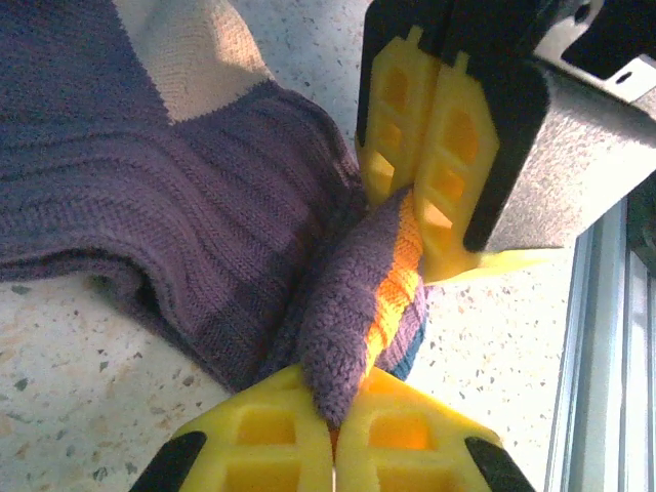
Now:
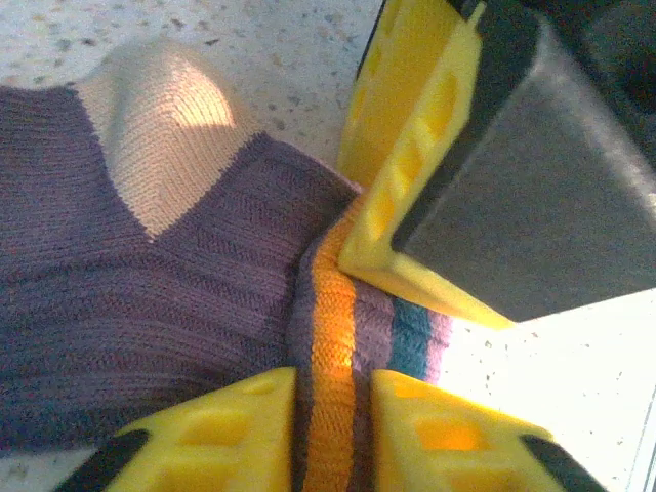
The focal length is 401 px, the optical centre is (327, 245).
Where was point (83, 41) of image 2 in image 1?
out of view
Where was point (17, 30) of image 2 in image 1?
out of view
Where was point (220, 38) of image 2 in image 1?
out of view
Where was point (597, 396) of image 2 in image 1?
[520, 338]
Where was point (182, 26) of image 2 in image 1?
out of view
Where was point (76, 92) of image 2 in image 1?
out of view
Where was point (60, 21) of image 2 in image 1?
out of view
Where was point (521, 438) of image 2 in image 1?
on the gripper
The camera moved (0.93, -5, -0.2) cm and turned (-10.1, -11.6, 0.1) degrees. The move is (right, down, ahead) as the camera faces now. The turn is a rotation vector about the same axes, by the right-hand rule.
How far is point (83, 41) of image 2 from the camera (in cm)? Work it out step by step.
In image 1: out of view, so can't triangulate
Estimated depth ≈ 10.3 cm
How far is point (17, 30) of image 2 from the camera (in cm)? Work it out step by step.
In image 1: out of view, so can't triangulate
Estimated depth ≈ 9.8 cm
